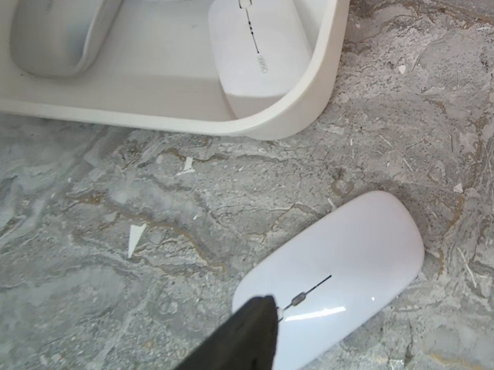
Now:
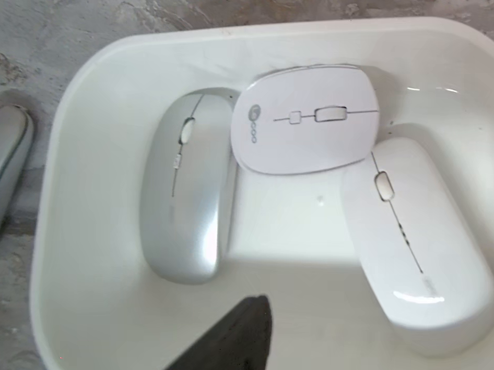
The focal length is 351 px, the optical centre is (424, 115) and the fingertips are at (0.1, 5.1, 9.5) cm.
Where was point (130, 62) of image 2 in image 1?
out of view
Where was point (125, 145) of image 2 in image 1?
out of view
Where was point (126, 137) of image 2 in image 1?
out of view
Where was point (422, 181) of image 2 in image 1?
[277, 3]
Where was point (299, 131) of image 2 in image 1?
out of view
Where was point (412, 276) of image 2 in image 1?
[250, 55]
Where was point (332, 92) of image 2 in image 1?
out of view
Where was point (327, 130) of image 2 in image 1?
out of view
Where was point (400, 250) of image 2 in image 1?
[245, 37]
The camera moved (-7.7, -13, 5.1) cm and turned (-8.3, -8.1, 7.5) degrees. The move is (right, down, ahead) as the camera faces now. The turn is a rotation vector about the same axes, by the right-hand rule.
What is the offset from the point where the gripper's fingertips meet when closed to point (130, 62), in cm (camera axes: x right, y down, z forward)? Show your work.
In image 1: out of view, so can't triangulate
Estimated depth: about 19.3 cm
Right of the camera: about -16.2 cm
Down from the camera: about -2.7 cm
Offset = (right, down, depth) - fingertips = (-16.2, -2.7, 19.3) - (0.1, 5.1, 9.5) = (-16.3, -7.8, 9.8) cm
Between the fingers? no
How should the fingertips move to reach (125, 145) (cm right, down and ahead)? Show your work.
In image 1: out of view, so can't triangulate
Estimated depth: about 20.4 cm
Right of the camera = (x - centre x) * depth / focal length = (125 - 424) * 20.4 / 351 = -17.4 cm
Down from the camera = (y - centre y) * depth / focal length = (145 - 115) * 20.4 / 351 = 1.7 cm
Offset = (right, down, depth) - fingertips = (-17.4, 1.7, 20.4) - (0.1, 5.1, 9.5) = (-17.5, -3.4, 10.9) cm
Between the fingers? no
